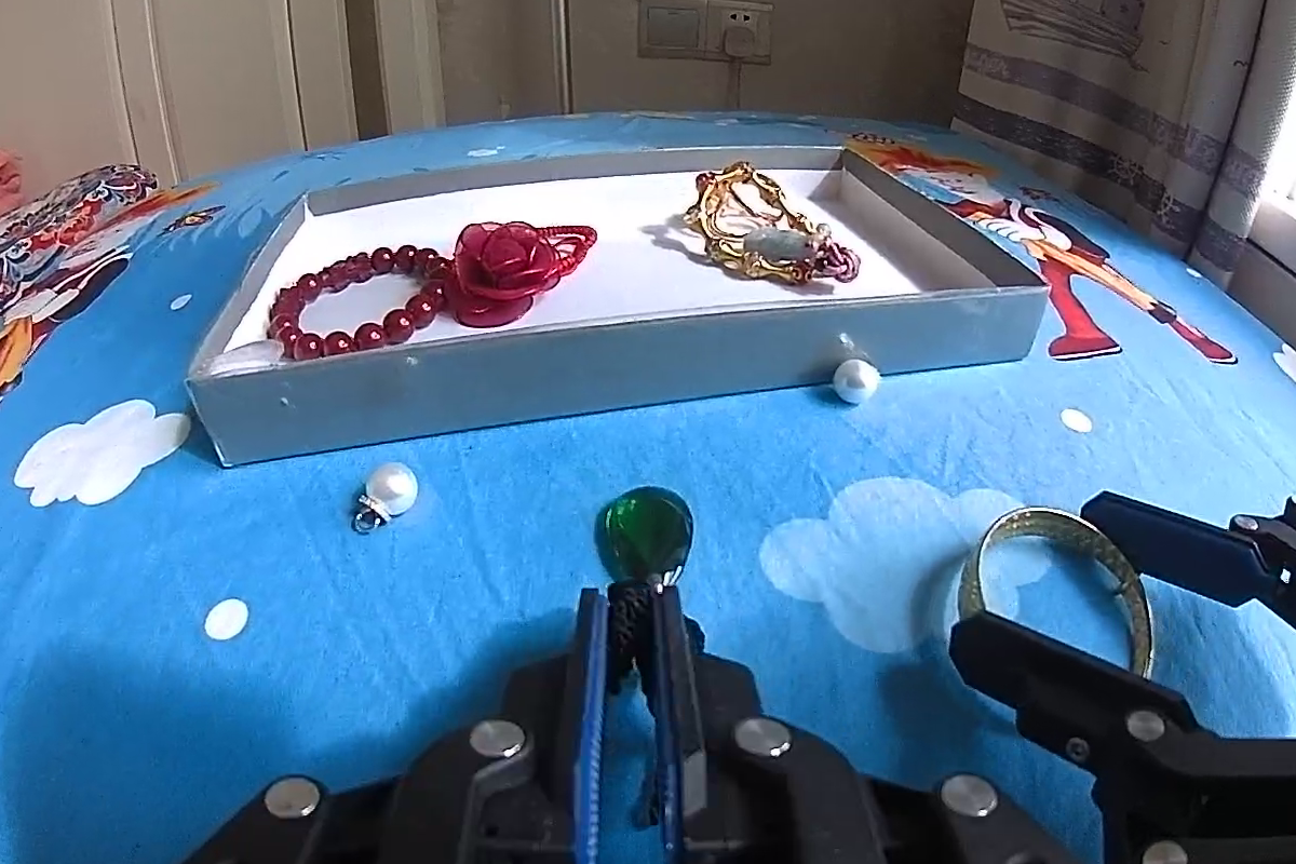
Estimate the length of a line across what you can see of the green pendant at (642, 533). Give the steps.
Physical size ~ 2.3 cm
Edge pixels: (598, 532), (692, 536)
Apparent size = sqrt((692 - 598)**2 + (536 - 532)**2) = 94 px
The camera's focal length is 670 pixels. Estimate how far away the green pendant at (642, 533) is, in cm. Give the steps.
Depth = focal length * physical size / apparent size = 670 * 2.3 / 94 = 16.4 cm
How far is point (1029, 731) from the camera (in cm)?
9.9
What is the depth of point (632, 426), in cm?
19.5
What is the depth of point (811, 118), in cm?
54.5
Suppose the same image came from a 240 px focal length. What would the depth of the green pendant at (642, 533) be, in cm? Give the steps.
Depth = focal length * physical size / apparent size = 240 * 2.3 / 94 = 5.9 cm
